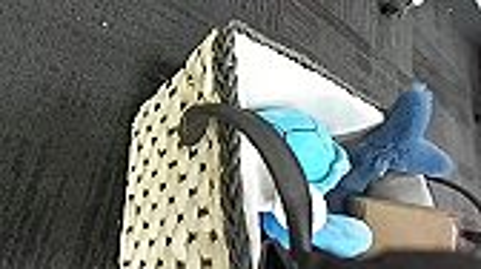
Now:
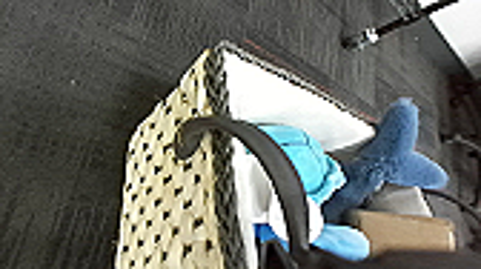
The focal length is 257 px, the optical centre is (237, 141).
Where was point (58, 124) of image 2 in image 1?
[91, 72]
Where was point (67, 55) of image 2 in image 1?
out of view
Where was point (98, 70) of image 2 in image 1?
[133, 12]
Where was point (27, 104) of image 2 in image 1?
[53, 45]
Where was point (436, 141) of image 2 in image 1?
[471, 121]
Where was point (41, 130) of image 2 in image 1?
[71, 78]
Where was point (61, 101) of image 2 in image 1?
[93, 45]
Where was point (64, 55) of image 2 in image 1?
out of view
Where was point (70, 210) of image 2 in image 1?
[108, 175]
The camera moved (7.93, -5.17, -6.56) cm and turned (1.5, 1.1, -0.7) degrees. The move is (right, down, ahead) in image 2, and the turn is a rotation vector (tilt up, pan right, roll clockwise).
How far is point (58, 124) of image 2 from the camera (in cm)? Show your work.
Match in image 1: (91, 72)
Lens distortion: small
With the camera's turn undone = (91, 72) rotated by (-1.5, -1.1, 0.7) degrees = (86, 77)
Shift in y = 77 - 124 = -47 px
Pixels from centre = 77 - 141 = -64 px
Depth = (focal length * move down - pixels from centre * move ahead) / shift = (257 * (-5.17) - (-64) * (-6.56)) / (-47) = (-1328.69 - 419.84) / (-47) = -1748.53 / (-47) = 37.2 cm
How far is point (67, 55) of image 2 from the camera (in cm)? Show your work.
Match in image 1: out of view, so can't triangulate
Depth: about 38.8 cm
